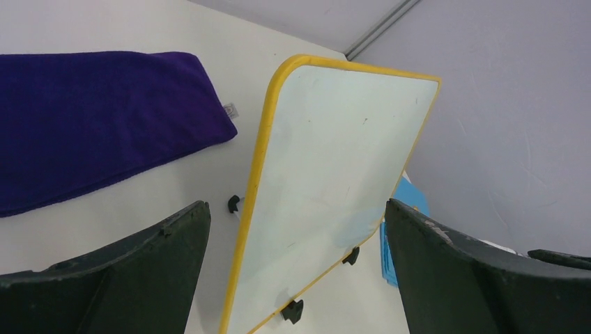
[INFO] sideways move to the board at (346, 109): 1.6 inches right.
